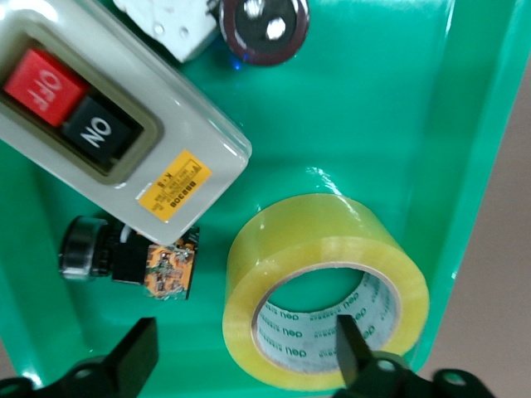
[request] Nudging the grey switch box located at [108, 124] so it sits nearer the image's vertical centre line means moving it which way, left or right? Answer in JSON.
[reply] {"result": "right"}
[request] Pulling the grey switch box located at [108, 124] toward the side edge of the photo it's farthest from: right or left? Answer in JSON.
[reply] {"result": "right"}
